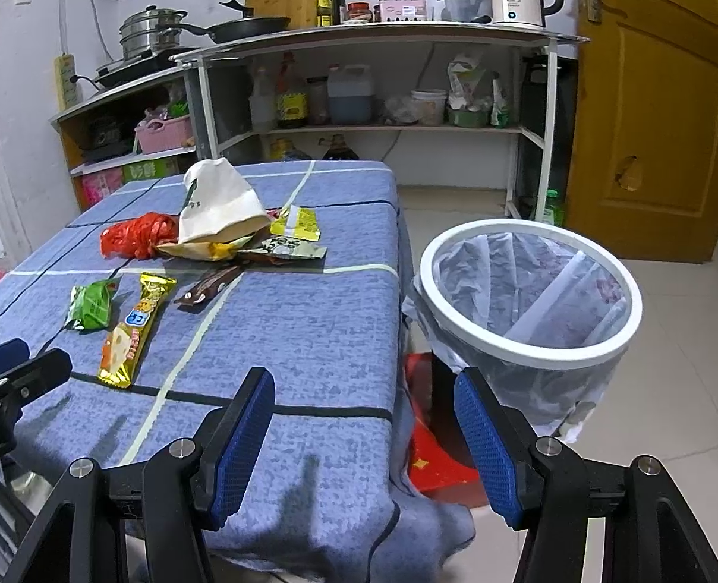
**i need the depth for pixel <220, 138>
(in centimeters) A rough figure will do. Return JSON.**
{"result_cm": 106}

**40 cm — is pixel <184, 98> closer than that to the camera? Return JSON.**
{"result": false}

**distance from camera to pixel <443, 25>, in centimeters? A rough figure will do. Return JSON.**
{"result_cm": 72}

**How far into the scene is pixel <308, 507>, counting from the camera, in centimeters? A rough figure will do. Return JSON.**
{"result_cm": 15}

